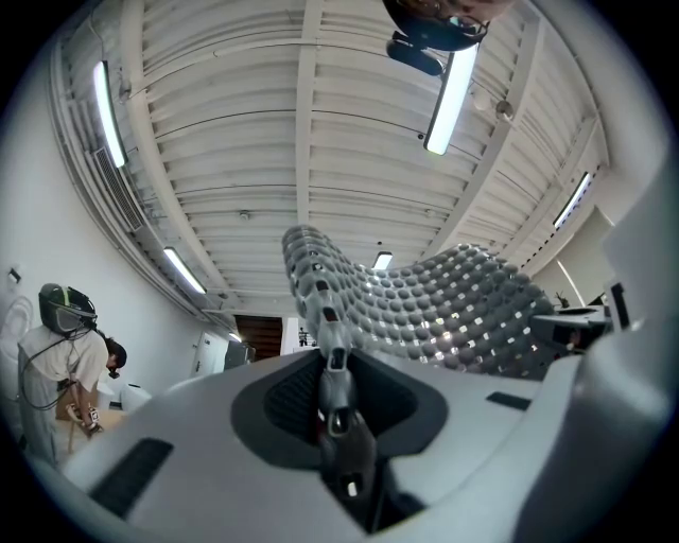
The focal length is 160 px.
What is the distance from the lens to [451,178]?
145.2 centimetres

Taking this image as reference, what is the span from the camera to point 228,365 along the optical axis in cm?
280.9

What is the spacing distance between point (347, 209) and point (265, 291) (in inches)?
87.25

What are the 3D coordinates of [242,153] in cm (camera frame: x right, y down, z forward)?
(-90.6, -112.9, 119.5)

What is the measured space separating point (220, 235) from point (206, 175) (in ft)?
2.901

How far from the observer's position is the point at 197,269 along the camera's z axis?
7.804 feet

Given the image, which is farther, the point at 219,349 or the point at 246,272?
the point at 219,349

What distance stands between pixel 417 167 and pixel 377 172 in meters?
0.436

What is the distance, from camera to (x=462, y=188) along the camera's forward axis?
152.8 centimetres

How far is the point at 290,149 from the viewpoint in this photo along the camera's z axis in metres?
1.238

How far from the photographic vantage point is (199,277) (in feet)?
8.341

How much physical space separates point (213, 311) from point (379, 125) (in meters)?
4.509

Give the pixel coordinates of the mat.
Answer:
(446,308)

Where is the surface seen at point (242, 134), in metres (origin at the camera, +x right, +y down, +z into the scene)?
(-0.860, -1.244, 1.059)

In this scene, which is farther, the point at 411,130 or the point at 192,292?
the point at 192,292

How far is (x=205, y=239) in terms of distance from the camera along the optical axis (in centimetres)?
195.1

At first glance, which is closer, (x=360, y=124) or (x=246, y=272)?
(x=360, y=124)

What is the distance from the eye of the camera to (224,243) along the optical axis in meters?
2.064
